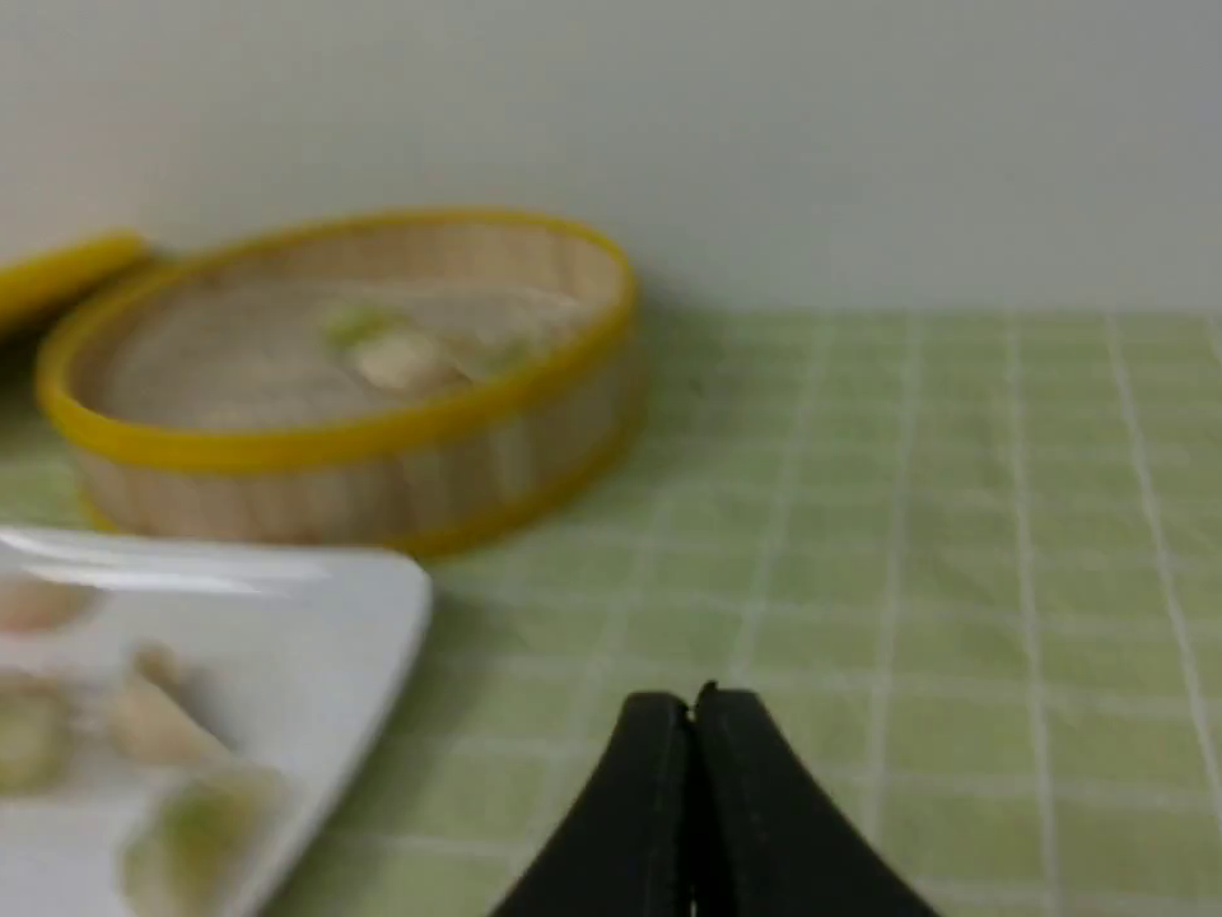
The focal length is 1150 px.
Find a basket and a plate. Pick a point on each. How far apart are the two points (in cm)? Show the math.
Basket: pixel (415, 479), depth ≈ 44.4 cm
Plate: pixel (297, 625), depth ≈ 41.5 cm
Offset in the image plane ≈ 6.4 cm
Depth offset = 44.4 - 41.5 = 2.9 cm
Straight-line distance = √(offset in the image plane² + depth offset²) = √(6.4² + 2.9²) = 7.0 cm
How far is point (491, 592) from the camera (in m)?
0.436
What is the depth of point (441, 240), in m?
0.644
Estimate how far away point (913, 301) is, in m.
0.624
